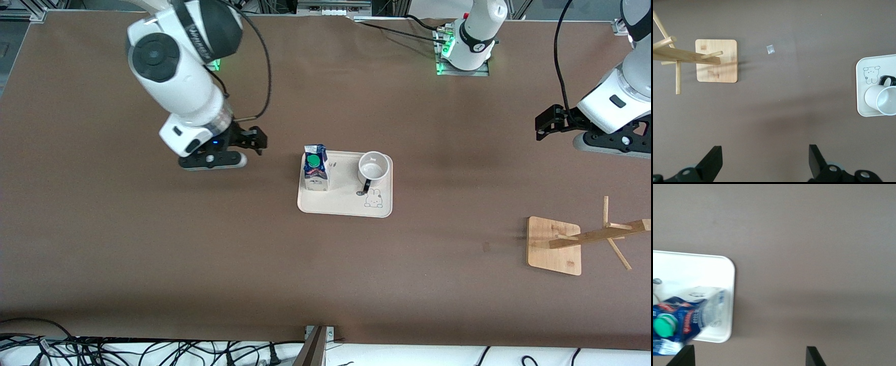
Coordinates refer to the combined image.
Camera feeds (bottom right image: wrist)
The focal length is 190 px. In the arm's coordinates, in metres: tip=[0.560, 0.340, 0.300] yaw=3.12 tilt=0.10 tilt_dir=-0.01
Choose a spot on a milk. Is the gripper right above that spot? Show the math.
Milk: at (676, 322)
Going straight down, the gripper lands at: (771, 292)
Offset right in the picture ≈ -0.133 m
Offset up in the picture ≈ -0.013 m
Picture right, in the arm's axes = (cos(yaw), sin(yaw)) = (cos(3.12), sin(3.12)) = (-1.000, 0.022)
Picture up, in the arm's axes = (-sin(yaw), cos(yaw)) = (-0.022, -1.000)
Move = offset right × picture right + offset up × picture up = -0.133 × (-1.000, 0.022) + (-0.013) × (-0.022, -1.000) = (0.133, 0.010) m
Target = tip + move = (0.560, 0.340) + (0.133, 0.010) = (0.693, 0.350) m
Length of the move = √(0.133² + 0.010²) = 0.133 m
Lined up (within 0.02 m)? 0.133 ≥ 0.02, so no
